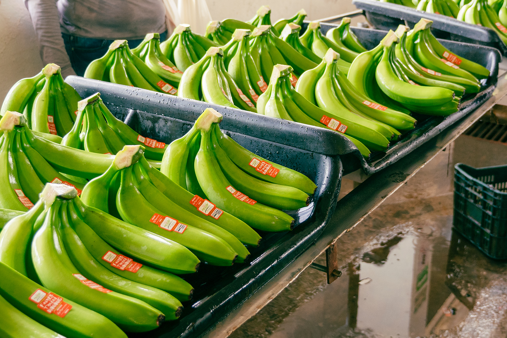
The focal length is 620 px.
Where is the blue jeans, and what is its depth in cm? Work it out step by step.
Pixel: (91, 49)
Endpoints: (68, 54), (166, 35)
Size in the image = √((166 - 68)² + (54 - 35)²) = 100 px
True size ≈ 32.8 cm
Depth = focal length × true size / size in the image = 620 × 32.8 / 100 = 203.4 cm
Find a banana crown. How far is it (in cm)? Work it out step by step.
Pixel: (57, 192)
Endpoints: (39, 195), (76, 190)
Size in the image = √((76 - 39)² + (195 - 190)²) = 37 px
True size ≈ 5.2 cm
Depth = focal length × true size / size in the image = 620 × 5.2 / 37 = 87.1 cm
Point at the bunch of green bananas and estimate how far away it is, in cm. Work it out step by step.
Pixel: (97, 260)
Endpoints: (8, 223), (188, 298)
Size in the image = √((188 - 8)² + (298 - 223)²) = 195 px
True size ≈ 27.4 cm
Depth = focal length × true size / size in the image = 620 × 27.4 / 195 = 87.1 cm
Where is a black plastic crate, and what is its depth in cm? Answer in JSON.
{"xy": [502, 204], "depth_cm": 192.0}
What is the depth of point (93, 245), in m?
0.89
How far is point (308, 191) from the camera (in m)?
1.06
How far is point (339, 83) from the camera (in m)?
1.27
